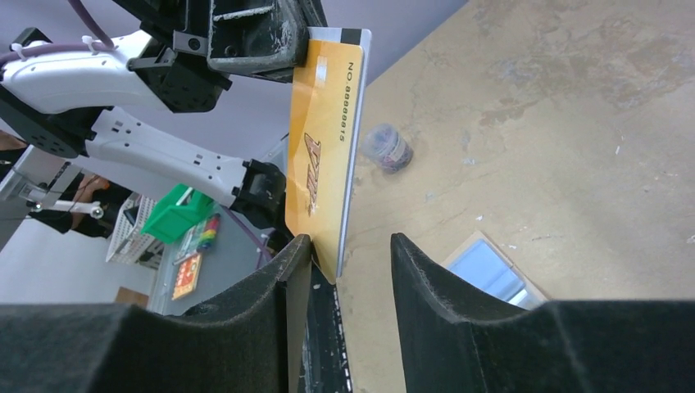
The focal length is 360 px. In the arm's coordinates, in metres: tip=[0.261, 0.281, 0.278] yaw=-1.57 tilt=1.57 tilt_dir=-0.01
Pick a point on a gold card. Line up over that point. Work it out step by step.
Gold card: pixel (329, 77)
Going straight down, the gripper lands at: (350, 238)
Error right in the picture: about 0.029 m (as if seen from straight overhead; perspective puts the point's pixel left of the landing spot)
Error up in the picture: about 0.033 m
Picture right, in the arm's axes = (cos(yaw), sin(yaw)) = (cos(-1.57), sin(-1.57)) = (0.001, -1.000)
Picture up, in the arm's axes = (-sin(yaw), cos(yaw)) = (1.000, 0.001)
Move = error right * picture right + error up * picture up = 0.029 * (0.001, -1.000) + 0.033 * (1.000, 0.001) = (0.033, -0.029) m
Goal = tip + move = (0.261, 0.281) + (0.033, -0.029) = (0.294, 0.252) m
Distance to move = sqrt(0.033^2 + (-0.029)^2) = 0.044 m
Lined up before moving (within 0.02 m)? 0.044 >= 0.02, so no
